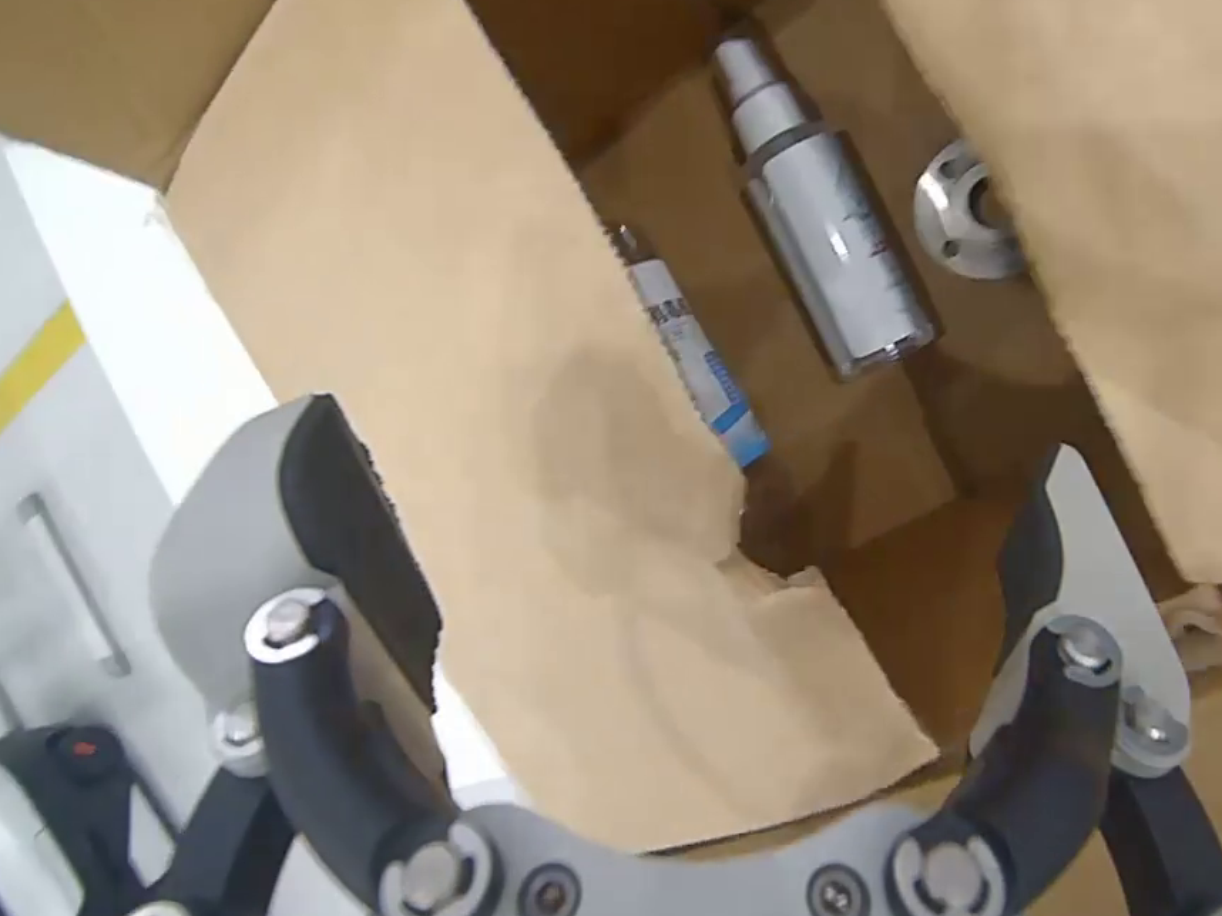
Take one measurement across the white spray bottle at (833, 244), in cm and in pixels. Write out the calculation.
Physical span ≈ 14.2 cm
Opposite edges: (732, 35), (890, 361)
Span in the image = √((890 - 732)² + (361 - 35)²) = 362 px
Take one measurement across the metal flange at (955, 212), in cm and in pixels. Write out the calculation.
Physical span ≈ 5.0 cm
Opposite edges: (931, 160), (988, 281)
Span in the image = √((988 - 931)² + (281 - 160)²) = 134 px
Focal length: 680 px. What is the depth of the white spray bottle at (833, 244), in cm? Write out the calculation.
Distance from the camera = focal length × physical span / span in the image = 680 × 14.2 / 362 = 26.7 cm
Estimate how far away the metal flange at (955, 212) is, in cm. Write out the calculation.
Distance from the camera = focal length × physical span / span in the image = 680 × 5.0 / 134 = 25.4 cm
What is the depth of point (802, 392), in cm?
30.1
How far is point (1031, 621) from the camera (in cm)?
8.7
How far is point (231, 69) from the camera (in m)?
0.173
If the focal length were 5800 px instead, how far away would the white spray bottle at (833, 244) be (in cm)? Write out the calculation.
Distance from the camera = focal length × physical span / span in the image = 5800 × 14.2 / 362 = 227.5 cm
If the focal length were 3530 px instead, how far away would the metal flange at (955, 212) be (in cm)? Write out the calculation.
Distance from the camera = focal length × physical span / span in the image = 3530 × 5.0 / 134 = 131.7 cm
